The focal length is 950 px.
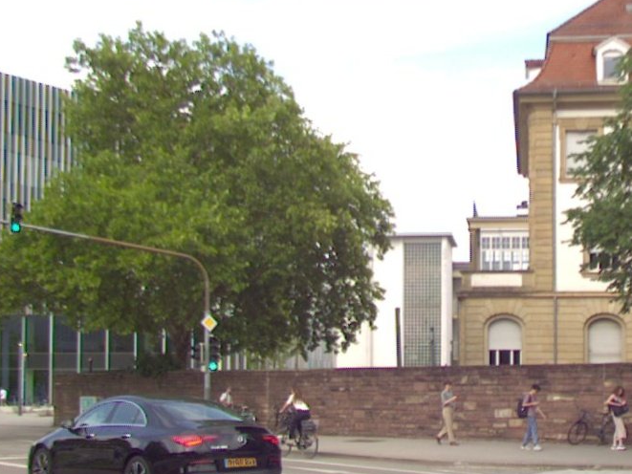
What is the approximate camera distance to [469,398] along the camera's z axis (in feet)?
93.2

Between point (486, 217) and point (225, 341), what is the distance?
1797 centimetres

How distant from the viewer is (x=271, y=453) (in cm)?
1177

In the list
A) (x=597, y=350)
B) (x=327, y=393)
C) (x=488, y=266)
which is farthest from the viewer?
(x=488, y=266)

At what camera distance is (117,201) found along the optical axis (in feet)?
109

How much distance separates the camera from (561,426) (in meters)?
26.2

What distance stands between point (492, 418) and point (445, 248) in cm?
4252

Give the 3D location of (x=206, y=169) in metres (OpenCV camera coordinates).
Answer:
(-4.15, -2.47, 38.42)

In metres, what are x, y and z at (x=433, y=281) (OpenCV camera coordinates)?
(8.73, 3.18, 69.92)

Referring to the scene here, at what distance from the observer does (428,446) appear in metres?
26.9

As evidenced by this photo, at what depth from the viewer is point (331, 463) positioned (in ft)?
76.2

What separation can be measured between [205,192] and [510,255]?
18863mm

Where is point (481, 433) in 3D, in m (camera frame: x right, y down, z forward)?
(4.99, 5.70, 27.94)

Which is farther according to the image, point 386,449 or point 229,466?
point 386,449

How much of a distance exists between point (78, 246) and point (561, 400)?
1740cm

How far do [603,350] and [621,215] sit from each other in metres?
21.9

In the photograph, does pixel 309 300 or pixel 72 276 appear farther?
pixel 309 300

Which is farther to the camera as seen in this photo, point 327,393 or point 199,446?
point 327,393

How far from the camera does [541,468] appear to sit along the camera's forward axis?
2042 centimetres

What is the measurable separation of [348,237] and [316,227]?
2109 millimetres

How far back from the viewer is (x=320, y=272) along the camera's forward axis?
3953 centimetres

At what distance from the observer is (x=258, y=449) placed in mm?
11649

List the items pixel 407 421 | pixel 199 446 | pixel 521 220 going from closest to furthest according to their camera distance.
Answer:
pixel 199 446, pixel 407 421, pixel 521 220
